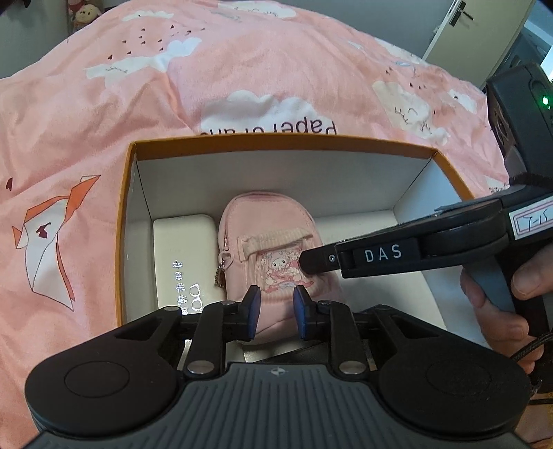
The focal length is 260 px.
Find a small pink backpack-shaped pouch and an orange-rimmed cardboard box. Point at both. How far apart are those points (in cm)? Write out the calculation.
Small pink backpack-shaped pouch: pixel (265, 231), depth ≈ 19.4 cm
Orange-rimmed cardboard box: pixel (358, 186), depth ≈ 25.5 cm
Difference in the image plane ≈ 10.3 cm
Depth difference = 25.5 - 19.4 = 6.1 cm
Straight-line distance = √(difference in the image plane² + depth difference²) = √(10.3² + 6.1²) = 12.0 cm
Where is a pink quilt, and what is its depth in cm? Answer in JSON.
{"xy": [156, 69], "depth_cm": 28.9}
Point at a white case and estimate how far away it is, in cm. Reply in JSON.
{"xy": [185, 242], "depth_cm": 20.5}
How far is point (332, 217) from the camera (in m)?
0.290
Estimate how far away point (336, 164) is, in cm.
21.8
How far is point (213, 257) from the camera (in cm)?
20.6
